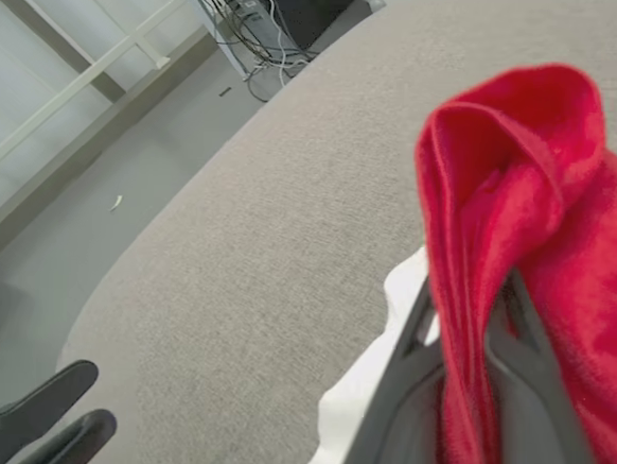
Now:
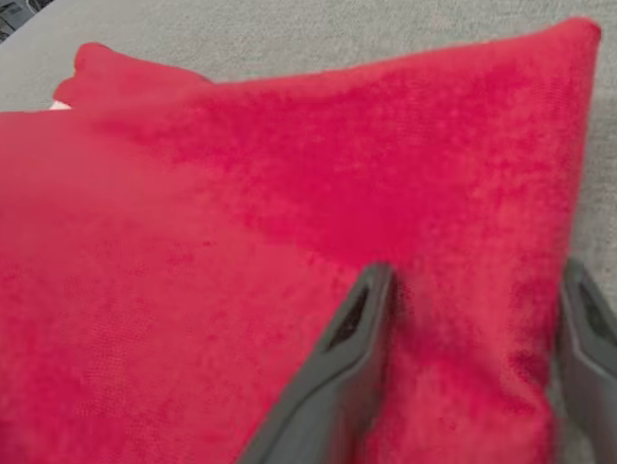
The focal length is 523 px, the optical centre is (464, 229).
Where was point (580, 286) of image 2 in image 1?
out of view
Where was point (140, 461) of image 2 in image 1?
out of view
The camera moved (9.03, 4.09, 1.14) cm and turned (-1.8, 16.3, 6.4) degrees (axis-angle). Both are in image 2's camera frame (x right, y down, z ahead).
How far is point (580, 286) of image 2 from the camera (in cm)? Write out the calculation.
Same point in image 1: out of view, so can't triangulate
Depth by eye: about 9.3 cm
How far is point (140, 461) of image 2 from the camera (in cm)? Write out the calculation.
Same point in image 1: out of view, so can't triangulate
Depth by eye: about 10.3 cm
